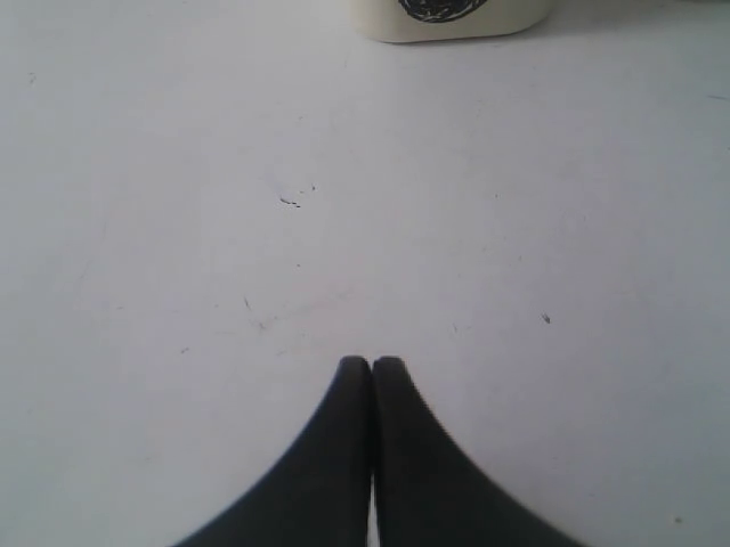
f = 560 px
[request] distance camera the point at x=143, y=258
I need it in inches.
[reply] The point at x=143, y=258 sits about 11.6 in away.
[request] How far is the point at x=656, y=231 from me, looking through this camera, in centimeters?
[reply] Around 28.1 cm.
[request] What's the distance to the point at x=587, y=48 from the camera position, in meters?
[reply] The point at x=587, y=48 sits about 0.393 m away.
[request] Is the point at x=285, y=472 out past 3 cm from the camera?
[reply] yes
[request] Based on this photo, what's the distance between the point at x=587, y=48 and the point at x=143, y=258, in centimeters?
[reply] Straight line: 32.2 cm.
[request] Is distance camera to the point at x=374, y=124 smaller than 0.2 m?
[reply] no
